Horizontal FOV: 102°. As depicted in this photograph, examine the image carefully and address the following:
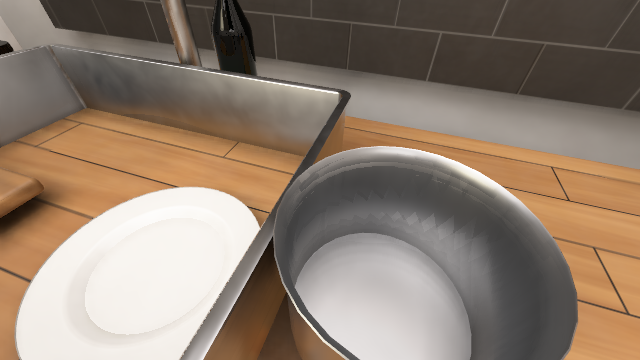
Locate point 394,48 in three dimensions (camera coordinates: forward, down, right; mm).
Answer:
(681, -340, 193)

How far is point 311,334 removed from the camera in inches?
6.55

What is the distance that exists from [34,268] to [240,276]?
1.035ft

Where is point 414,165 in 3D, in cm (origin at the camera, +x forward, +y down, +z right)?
(26.7, -1.5, 9.6)

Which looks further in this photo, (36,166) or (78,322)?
(36,166)

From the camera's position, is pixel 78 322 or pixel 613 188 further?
pixel 613 188

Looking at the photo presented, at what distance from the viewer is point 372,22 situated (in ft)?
2.16

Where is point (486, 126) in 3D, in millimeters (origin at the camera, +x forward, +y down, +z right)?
(788, -160, 499)

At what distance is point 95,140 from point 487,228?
2.118 ft

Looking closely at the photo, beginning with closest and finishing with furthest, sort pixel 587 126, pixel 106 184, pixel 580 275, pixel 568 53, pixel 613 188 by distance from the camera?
pixel 580 275
pixel 106 184
pixel 613 188
pixel 568 53
pixel 587 126

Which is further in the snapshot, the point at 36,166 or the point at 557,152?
the point at 557,152

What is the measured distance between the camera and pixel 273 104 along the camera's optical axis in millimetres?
429

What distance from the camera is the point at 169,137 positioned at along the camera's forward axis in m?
0.51

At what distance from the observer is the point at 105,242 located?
1.056 feet

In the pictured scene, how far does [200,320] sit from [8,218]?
0.34m

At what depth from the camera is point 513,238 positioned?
0.707ft

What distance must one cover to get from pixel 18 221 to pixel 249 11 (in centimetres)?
68.3

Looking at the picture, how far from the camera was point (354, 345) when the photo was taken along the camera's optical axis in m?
0.25

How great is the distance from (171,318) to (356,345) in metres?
0.19

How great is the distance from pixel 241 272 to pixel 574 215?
0.48m

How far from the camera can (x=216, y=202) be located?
0.37m

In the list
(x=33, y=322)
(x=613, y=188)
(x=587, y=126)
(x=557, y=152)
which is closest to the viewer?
(x=33, y=322)

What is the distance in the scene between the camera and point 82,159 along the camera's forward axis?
0.46 m
